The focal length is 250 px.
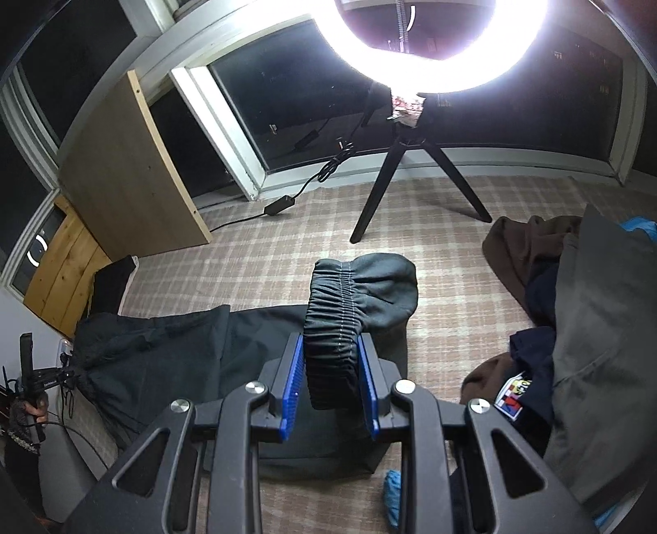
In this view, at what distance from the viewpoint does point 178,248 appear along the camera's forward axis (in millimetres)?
516

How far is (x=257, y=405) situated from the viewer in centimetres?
7.3

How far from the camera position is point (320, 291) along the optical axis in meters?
0.131

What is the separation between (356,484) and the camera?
19.0 centimetres

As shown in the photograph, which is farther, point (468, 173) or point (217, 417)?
point (468, 173)

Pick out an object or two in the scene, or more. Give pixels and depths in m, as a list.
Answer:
- tripod [389,168]: 0.293 m
- gathered elastic waistband [335,315]: 0.124 m

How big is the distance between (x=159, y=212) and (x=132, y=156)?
0.146 m

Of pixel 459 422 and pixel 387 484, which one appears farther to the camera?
pixel 387 484

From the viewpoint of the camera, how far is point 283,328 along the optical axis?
0.306 metres

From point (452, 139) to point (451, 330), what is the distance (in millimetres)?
359

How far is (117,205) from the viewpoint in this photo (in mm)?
454

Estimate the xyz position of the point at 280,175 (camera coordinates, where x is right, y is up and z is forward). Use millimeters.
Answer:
(-102, 212, 503)

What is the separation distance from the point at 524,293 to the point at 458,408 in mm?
255

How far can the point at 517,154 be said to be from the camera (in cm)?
33.8

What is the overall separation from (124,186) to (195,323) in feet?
1.247

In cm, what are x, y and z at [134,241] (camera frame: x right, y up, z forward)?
(-53.2, 9.2, 54.1)

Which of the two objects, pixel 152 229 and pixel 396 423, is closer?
pixel 396 423

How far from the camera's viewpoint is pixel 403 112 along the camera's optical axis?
0.231 meters
